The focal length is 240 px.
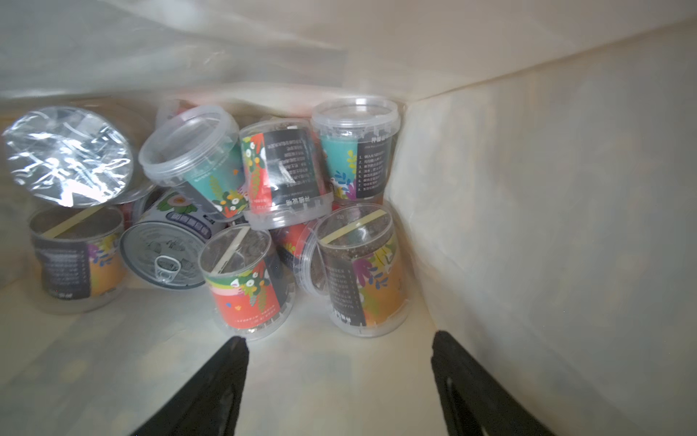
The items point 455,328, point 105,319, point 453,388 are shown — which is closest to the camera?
point 453,388

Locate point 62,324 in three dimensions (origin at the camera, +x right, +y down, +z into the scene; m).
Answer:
(-0.232, 0.089, 0.204)

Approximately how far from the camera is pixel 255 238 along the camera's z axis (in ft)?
0.64

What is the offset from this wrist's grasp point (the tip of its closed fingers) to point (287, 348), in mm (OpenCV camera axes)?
(-42, 49, 94)

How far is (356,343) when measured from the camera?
18.8 centimetres

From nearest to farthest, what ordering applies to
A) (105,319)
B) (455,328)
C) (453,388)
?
(453,388) → (455,328) → (105,319)

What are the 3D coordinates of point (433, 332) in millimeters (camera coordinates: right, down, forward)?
(72, 88, 190)

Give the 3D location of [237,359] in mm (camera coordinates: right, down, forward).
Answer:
(-37, 50, 89)

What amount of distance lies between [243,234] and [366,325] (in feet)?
0.39

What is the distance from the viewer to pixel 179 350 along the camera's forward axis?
0.19m

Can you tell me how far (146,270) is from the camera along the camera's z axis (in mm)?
210

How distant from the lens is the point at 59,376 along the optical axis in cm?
17.7

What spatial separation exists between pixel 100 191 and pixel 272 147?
128 mm

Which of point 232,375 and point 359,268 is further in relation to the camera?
point 359,268

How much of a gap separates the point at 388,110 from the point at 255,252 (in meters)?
0.15

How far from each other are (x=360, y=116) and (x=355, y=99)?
0.69 inches

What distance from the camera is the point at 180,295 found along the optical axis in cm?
22.9

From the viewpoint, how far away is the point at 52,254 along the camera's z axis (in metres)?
0.19

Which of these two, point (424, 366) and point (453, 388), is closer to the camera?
point (453, 388)

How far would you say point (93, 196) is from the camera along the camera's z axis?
176 millimetres

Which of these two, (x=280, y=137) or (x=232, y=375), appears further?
(x=280, y=137)

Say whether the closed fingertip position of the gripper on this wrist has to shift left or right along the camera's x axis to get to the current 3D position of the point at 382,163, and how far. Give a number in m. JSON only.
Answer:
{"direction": "right", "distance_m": 0.034}

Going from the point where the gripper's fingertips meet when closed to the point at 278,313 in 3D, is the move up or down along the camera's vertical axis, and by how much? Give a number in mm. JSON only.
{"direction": "down", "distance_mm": 29}

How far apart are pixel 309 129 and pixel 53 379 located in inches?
9.93

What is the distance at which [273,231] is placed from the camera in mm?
215

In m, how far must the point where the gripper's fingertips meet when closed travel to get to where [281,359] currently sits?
0.11

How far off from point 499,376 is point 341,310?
4.18 inches
